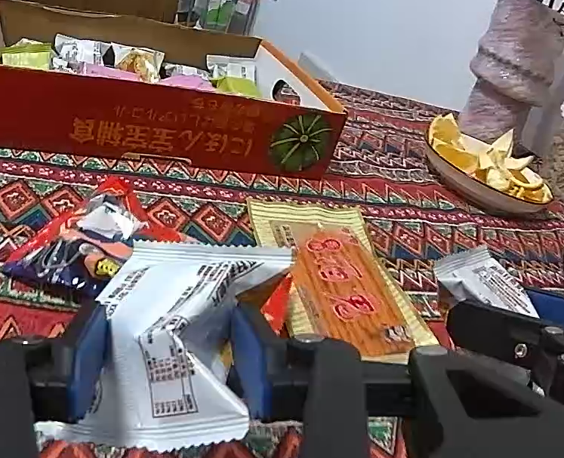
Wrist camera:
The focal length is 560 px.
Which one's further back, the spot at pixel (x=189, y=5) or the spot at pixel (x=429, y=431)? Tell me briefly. Looks like the spot at pixel (x=189, y=5).
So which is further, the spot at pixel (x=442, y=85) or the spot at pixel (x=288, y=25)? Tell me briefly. The spot at pixel (x=288, y=25) is the more distant one.
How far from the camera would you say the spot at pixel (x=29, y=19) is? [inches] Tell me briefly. About 21.3 inches from the camera.
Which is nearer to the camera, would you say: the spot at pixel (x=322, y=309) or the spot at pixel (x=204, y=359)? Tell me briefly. The spot at pixel (x=204, y=359) is closest.
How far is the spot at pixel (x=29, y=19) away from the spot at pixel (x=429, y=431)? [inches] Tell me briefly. It's about 23.7 inches.
